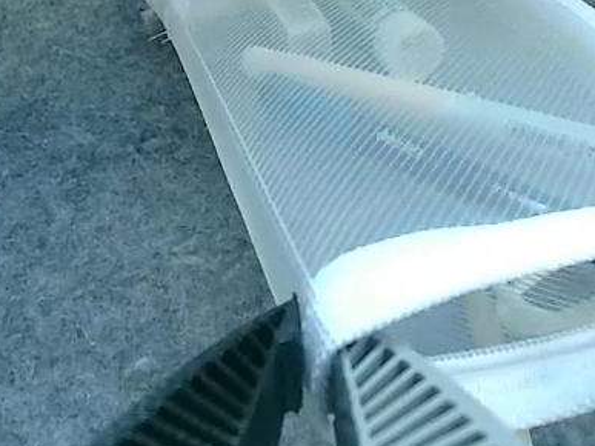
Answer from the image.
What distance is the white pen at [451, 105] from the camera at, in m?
0.228 metres
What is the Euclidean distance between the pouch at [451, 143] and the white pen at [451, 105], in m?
0.018 metres
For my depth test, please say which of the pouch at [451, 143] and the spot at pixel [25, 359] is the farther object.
the spot at pixel [25, 359]
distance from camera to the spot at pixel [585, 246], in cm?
11.9 centimetres
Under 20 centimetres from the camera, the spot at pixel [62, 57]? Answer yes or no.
no
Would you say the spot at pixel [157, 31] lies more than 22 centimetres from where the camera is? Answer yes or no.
yes
